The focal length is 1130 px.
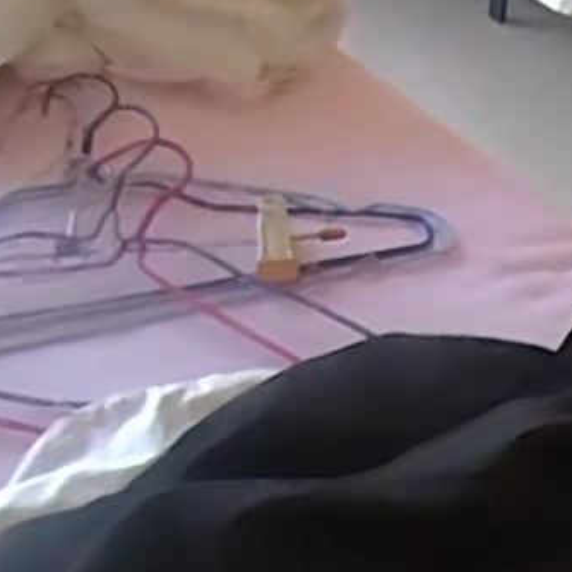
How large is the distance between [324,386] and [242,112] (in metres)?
0.273

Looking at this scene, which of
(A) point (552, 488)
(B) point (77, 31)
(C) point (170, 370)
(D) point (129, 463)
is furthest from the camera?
(B) point (77, 31)

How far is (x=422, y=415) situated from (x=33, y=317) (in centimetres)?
21.2

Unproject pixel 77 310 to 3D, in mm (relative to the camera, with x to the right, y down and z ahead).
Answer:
(-107, 13, 596)

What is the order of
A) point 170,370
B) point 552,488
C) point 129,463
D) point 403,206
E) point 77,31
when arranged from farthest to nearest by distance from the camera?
point 77,31 → point 403,206 → point 170,370 → point 129,463 → point 552,488

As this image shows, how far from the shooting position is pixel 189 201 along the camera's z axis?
25.80 inches

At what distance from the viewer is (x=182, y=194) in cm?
65.8

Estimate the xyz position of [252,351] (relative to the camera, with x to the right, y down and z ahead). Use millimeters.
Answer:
(-17, 33, 575)

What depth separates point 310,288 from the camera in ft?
1.980

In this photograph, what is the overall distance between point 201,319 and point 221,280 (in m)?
0.025

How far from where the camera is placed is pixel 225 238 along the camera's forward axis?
0.634 m

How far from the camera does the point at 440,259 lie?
2.038 ft

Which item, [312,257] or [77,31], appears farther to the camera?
[77,31]

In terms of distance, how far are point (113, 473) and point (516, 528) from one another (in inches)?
7.61

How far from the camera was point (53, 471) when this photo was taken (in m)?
0.510

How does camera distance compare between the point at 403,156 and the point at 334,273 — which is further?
the point at 403,156

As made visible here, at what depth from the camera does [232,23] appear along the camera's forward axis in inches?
29.14

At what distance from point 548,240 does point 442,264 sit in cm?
7.5

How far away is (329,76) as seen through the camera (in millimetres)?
751

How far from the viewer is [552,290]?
606 millimetres

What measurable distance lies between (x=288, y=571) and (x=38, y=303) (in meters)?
0.270

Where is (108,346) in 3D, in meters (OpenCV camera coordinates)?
(-0.090, 0.031, 0.585)

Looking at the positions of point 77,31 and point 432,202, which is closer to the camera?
point 432,202
